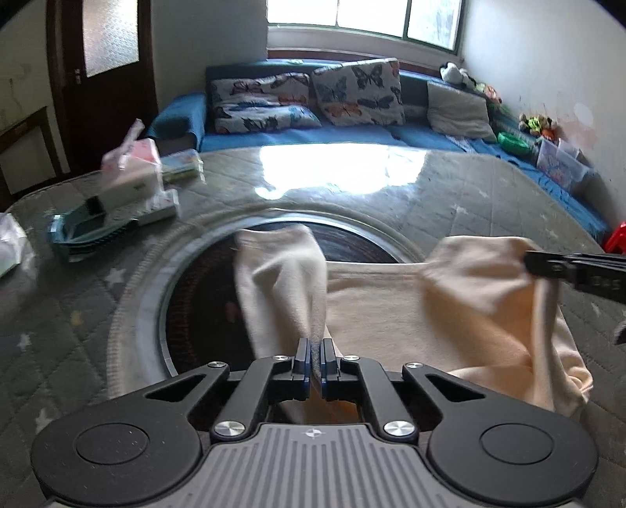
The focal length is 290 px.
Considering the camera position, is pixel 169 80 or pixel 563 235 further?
pixel 169 80

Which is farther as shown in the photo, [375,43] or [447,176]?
[375,43]

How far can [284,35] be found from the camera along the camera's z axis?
1.828 m

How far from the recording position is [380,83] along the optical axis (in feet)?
5.270

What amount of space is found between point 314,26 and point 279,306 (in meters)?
2.782

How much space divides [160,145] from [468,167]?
1154 millimetres

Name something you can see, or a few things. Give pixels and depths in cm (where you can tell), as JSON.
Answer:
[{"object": "red stool", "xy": [616, 238]}, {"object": "dark round inset", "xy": [204, 305], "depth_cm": 23.8}, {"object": "cream sweater", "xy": [391, 305], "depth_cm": 24.6}, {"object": "box", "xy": [133, 176], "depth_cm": 29.7}]

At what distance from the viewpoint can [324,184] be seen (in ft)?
1.278

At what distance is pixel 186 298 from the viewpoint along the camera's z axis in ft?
0.789

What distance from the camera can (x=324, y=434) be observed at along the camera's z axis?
0.057 meters

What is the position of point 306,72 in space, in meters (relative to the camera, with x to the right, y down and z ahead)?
(-0.054, -1.313, 1.562)

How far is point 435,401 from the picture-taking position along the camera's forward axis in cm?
6.8

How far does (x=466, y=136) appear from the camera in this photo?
1.765 metres

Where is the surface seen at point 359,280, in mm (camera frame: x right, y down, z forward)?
(40, 5, 264)

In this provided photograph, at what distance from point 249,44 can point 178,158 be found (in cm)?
171.2

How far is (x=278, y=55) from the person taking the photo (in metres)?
1.701

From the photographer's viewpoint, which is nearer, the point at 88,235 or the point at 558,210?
the point at 88,235

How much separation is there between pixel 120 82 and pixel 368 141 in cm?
186.6
